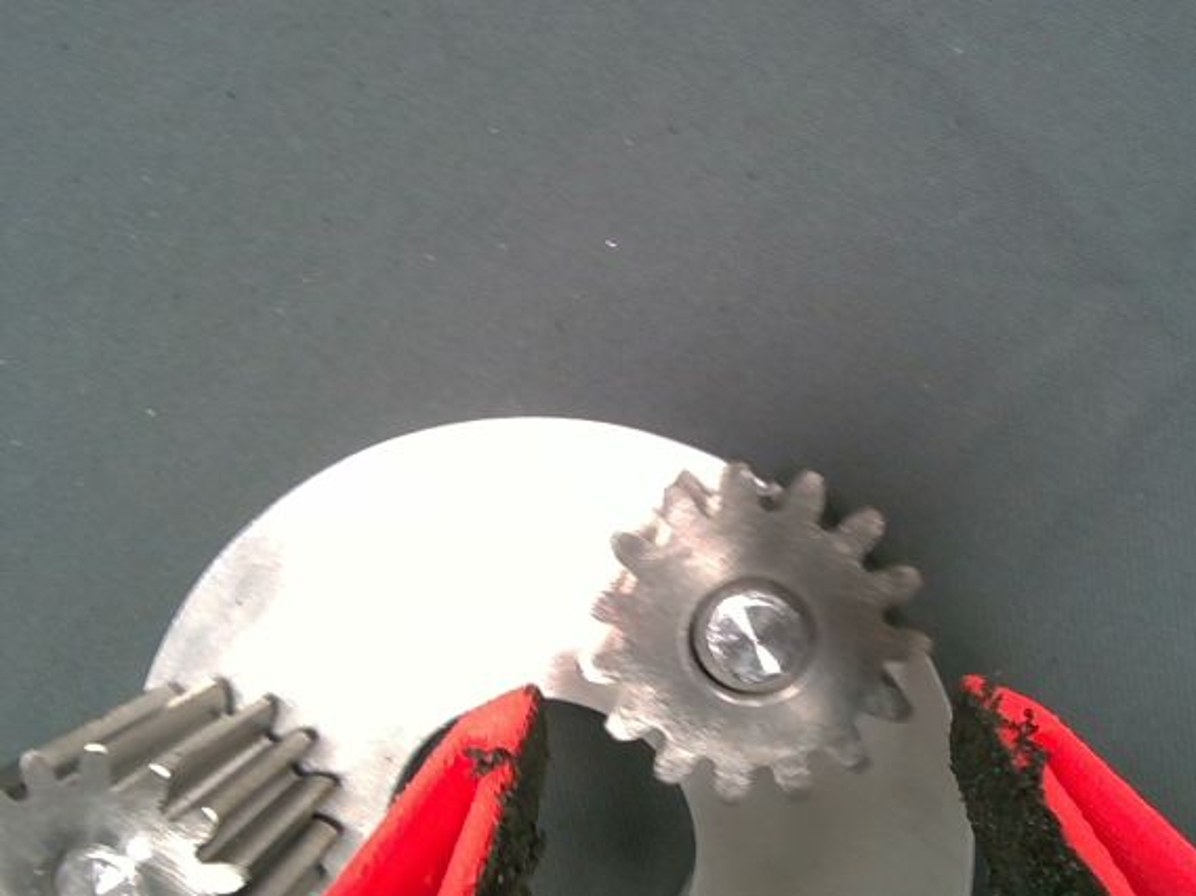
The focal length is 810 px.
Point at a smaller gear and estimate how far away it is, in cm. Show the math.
Location: (757, 634)
Opposite edges: (718, 787), (803, 474)
Size in the image = √((803 - 718)² + (787 - 474)²) = 324 px
True size ≈ 3.8 cm
Depth = focal length × true size / size in the image = 810 × 3.8 / 324 = 9.5 cm
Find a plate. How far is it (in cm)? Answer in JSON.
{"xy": [379, 566], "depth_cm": 12.5}
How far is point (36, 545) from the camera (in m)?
0.14
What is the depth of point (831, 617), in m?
0.09
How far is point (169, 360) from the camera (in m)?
0.13
